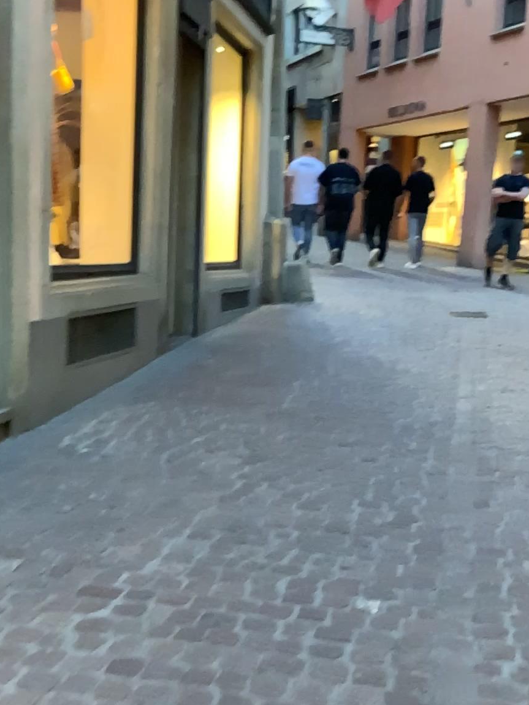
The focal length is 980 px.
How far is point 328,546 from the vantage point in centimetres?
337

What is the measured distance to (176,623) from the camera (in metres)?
2.73

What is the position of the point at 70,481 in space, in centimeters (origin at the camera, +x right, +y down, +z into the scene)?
(-78, 52, 393)

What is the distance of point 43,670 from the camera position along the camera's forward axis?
96.0 inches

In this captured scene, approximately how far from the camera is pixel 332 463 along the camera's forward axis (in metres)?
4.34

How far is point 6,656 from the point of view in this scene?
2.50 metres

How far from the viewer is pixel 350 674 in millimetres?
2461

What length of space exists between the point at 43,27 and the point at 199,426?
6.44 ft

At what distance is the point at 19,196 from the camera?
451cm

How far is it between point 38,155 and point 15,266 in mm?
523

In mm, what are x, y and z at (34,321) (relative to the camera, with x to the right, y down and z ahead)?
(-1087, -146, 4680)

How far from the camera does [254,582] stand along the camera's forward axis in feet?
9.95

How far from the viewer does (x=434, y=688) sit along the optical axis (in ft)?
7.88

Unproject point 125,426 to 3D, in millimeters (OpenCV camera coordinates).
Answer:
(-673, 362, 4767)
